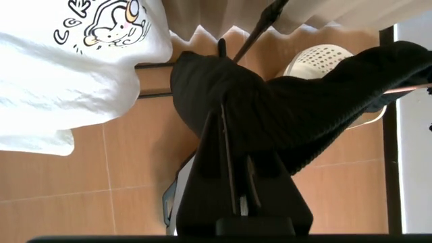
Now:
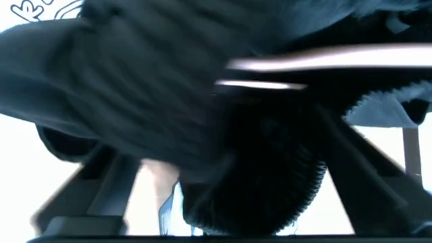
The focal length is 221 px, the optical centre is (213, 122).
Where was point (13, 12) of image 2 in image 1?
[70, 7]
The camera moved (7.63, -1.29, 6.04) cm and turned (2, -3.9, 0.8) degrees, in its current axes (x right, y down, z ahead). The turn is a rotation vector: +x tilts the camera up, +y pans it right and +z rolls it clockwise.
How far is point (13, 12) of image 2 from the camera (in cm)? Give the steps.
In image 1: (70, 7)
Lens distortion: small
With the camera's turn undone = (70, 7) rotated by (-2, 3.9, -0.8) degrees = (91, 23)
Shift in x = 91 − 13 = 78 px
Pixels from centre = 91 − 213 = -122 px
Depth = (focal length × move right − pixels from centre × move ahead) / shift = (221 × 7.63 − (-122) × 6.04) / 78 = (1686.23 − (-736.88)) / 78 = 2423.11 / 78 = 31.1 cm
